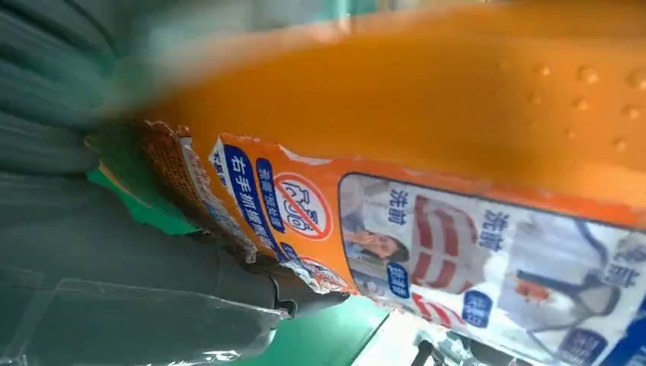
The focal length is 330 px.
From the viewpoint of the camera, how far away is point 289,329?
44.1cm

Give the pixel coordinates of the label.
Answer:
[426, 236]

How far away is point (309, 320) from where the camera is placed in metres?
0.470
